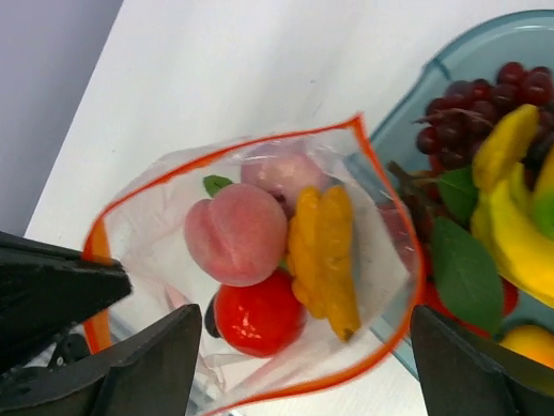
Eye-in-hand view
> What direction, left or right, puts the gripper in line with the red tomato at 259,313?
Left.
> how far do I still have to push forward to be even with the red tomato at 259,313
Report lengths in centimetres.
10 centimetres.
